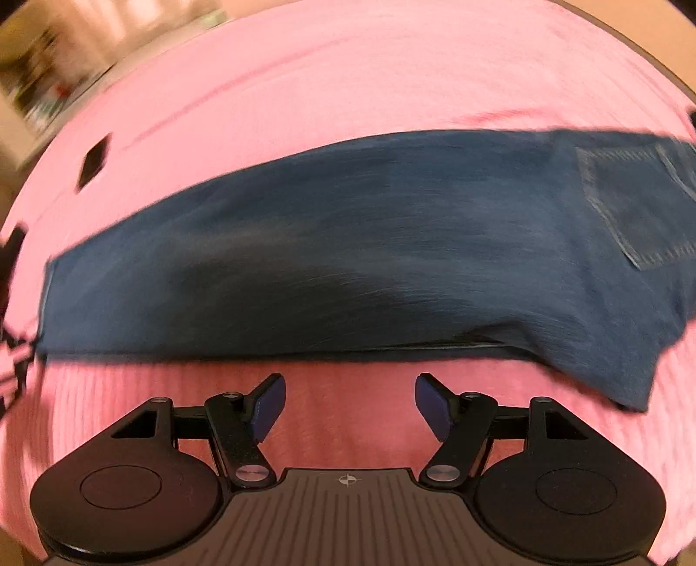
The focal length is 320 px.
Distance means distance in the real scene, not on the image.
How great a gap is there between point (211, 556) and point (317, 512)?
0.02 metres

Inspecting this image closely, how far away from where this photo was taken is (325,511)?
0.05 metres

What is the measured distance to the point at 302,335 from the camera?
8.04 inches

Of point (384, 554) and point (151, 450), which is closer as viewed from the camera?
point (384, 554)

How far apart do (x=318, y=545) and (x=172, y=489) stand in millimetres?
30

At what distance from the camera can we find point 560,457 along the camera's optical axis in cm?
5.4

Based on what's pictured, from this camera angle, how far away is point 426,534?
1.64 inches

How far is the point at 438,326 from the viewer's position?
19.3 centimetres

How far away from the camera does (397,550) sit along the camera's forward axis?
1.51 inches

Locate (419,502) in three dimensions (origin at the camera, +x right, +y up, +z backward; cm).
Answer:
(1.4, -3.6, -5.0)

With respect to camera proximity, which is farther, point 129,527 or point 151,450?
point 151,450

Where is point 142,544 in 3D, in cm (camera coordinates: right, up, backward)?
(-3.2, -3.8, -3.2)

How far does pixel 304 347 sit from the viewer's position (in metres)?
0.20

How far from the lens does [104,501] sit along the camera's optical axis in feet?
0.12

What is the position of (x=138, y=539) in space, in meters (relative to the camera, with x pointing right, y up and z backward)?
(-0.033, -0.038, -0.032)

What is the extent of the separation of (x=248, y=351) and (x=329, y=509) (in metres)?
0.17

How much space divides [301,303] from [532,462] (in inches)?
6.70

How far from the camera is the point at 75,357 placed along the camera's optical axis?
236 mm

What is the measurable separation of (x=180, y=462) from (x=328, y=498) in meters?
0.03

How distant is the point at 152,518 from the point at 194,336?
193mm
